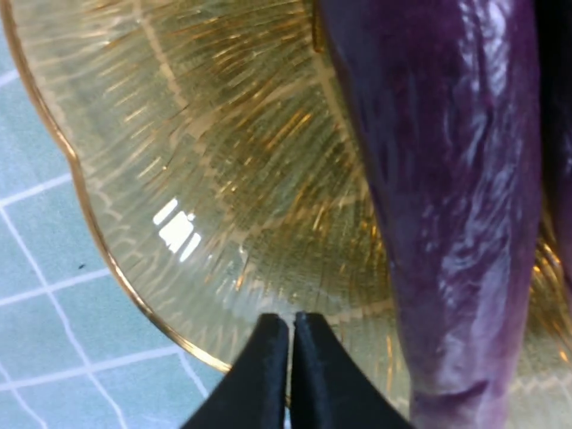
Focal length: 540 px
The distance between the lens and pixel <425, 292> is 12.7cm.
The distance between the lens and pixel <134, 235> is 20.3cm.
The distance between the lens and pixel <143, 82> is 16.9cm.
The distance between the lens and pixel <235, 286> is 19.6cm.
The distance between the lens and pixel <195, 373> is 22.0cm.
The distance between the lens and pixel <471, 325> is 12.7cm.
